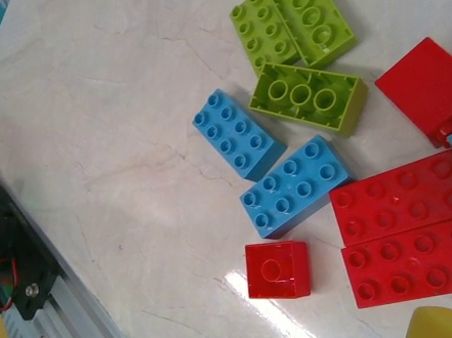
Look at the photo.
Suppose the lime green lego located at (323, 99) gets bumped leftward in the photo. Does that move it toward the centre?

yes

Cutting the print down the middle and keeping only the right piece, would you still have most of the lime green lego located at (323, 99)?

yes

